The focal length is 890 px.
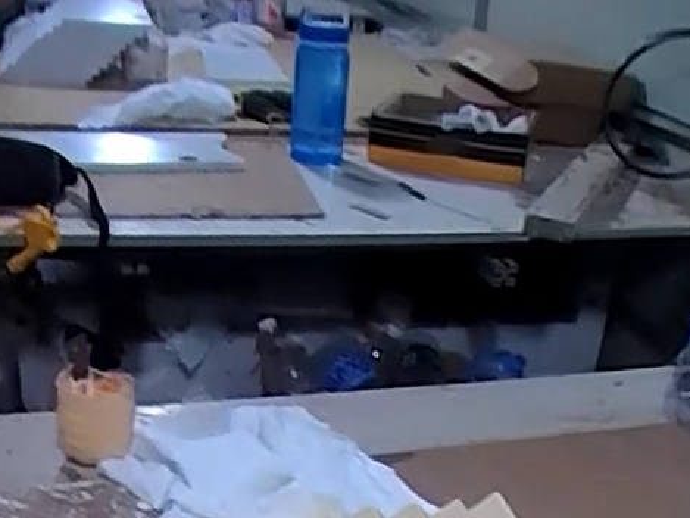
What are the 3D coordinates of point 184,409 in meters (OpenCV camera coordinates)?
(-0.147, 0.138, 0.818)

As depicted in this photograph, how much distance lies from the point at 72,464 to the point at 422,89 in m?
1.859

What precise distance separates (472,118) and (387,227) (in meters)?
0.369

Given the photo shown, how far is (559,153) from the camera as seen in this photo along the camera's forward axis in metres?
1.977

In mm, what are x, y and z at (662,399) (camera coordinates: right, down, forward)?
(324, 143, 905)

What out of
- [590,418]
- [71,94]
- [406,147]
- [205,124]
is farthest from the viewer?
[71,94]

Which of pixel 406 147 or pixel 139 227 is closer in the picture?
pixel 139 227

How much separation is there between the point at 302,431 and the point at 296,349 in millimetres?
1060

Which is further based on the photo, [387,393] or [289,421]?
[387,393]

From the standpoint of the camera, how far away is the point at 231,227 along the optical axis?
4.661ft

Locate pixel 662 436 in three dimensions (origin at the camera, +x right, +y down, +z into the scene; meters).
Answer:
(0.299, 0.167, 0.835)

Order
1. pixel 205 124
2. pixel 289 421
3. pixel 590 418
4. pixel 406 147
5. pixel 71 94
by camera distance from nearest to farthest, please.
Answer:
1. pixel 289 421
2. pixel 590 418
3. pixel 406 147
4. pixel 205 124
5. pixel 71 94

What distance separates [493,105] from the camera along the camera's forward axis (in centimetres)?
201.3

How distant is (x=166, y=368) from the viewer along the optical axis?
6.083 ft

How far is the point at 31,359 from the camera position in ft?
5.314

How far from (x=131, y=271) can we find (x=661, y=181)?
975mm

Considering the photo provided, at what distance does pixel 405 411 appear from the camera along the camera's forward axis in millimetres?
940

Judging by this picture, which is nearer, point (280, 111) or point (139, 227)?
point (139, 227)

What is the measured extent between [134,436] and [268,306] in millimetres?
1177

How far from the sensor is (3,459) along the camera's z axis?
28.75 inches

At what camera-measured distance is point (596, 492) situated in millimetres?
759

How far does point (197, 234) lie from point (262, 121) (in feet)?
2.323

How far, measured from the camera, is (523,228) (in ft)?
4.792
